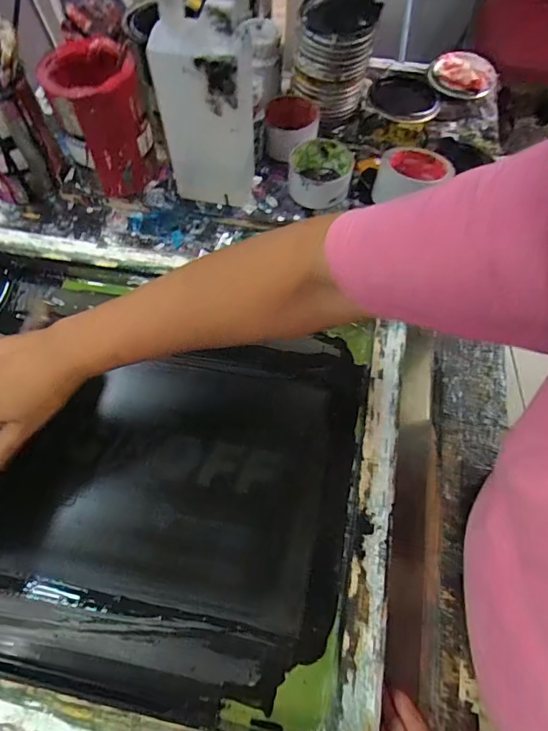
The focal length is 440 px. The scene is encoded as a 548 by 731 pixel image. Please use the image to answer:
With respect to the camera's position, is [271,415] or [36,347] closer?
[36,347]

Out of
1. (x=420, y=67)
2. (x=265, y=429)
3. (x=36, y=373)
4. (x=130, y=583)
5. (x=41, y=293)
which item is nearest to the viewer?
(x=36, y=373)

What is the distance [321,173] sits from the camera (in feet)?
2.03

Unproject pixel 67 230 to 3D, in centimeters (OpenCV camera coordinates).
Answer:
(-28.3, -18.4, 58.5)

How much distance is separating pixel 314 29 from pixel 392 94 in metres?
0.17

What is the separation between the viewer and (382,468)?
16.22 inches

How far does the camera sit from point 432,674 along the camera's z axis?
0.39 metres

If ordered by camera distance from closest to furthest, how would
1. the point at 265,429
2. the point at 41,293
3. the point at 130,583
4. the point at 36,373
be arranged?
the point at 36,373 < the point at 130,583 < the point at 265,429 < the point at 41,293

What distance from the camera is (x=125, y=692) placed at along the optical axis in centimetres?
36.5

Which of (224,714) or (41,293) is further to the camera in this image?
(41,293)

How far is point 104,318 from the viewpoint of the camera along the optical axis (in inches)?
14.01

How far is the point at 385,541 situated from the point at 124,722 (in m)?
0.24

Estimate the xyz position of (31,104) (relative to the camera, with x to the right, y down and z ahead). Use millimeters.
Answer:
(-294, -316, 514)

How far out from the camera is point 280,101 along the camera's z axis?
23.73 inches

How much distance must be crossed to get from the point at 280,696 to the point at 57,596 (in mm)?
213

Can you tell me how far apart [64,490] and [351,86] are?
0.62 meters

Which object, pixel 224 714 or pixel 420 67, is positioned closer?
pixel 224 714

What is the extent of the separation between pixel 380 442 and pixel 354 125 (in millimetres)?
475

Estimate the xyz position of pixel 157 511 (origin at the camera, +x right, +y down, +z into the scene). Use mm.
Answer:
(-114, 140, 423)

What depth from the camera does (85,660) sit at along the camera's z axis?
0.37 meters

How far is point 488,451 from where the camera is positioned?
469 mm

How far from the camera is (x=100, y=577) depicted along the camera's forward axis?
15.78 inches

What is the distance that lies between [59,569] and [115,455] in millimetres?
111
